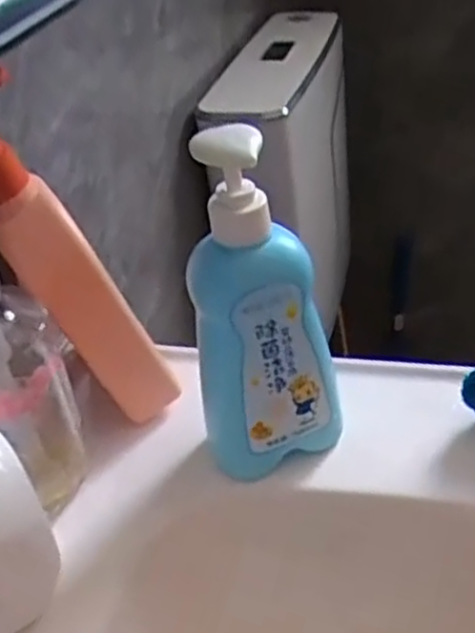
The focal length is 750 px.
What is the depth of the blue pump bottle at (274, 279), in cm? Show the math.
Edges: (218, 126), (269, 473)
Actual size ≈ 19.5 cm
Size in the image = √((269 − 218)² + (473 − 126)²) = 351 px
Depth = focal length × actual size ÷ size in the image = 750 × 19.5 ÷ 351 = 41.7 cm
